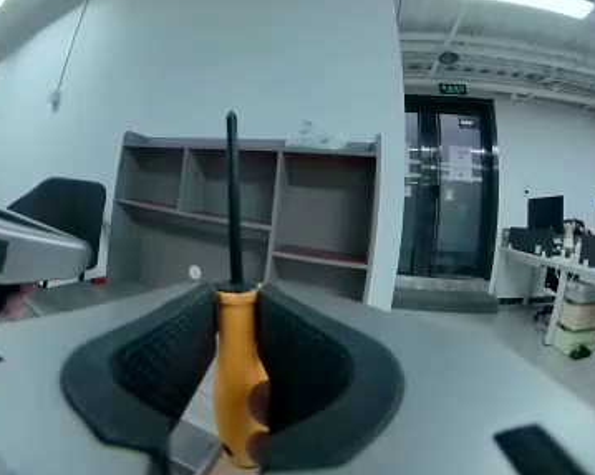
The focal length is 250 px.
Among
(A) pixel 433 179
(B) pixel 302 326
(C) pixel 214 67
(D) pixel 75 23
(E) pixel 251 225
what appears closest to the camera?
(B) pixel 302 326

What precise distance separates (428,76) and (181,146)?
3.06 metres

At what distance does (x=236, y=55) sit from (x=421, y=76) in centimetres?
275.2

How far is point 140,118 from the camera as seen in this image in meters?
0.85

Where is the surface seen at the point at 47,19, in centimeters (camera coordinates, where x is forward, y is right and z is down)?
(93.9, -222.6, -185.0)

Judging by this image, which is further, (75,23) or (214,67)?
(75,23)

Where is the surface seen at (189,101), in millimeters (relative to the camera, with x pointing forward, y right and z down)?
(797, -407, -513)

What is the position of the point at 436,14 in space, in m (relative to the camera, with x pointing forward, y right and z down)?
(1.539, 1.346, -1.791)

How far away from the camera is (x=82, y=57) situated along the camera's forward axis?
0.89 metres

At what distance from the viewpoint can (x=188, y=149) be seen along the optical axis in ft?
2.27

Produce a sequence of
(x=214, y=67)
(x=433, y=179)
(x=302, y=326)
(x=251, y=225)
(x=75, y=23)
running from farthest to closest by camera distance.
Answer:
1. (x=433, y=179)
2. (x=75, y=23)
3. (x=214, y=67)
4. (x=251, y=225)
5. (x=302, y=326)

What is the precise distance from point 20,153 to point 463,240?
15.667ft

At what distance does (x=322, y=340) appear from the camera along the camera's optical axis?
7.9 centimetres

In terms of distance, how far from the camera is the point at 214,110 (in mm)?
784

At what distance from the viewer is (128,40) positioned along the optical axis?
0.81 metres

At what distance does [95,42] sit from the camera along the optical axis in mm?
859

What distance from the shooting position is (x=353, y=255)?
743mm

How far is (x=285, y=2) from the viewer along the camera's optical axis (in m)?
0.68

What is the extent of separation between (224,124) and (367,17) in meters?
0.64

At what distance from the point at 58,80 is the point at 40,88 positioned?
1.037 feet

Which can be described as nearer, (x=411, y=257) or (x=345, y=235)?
(x=345, y=235)

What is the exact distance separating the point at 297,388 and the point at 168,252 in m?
0.93

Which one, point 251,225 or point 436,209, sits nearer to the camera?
point 251,225
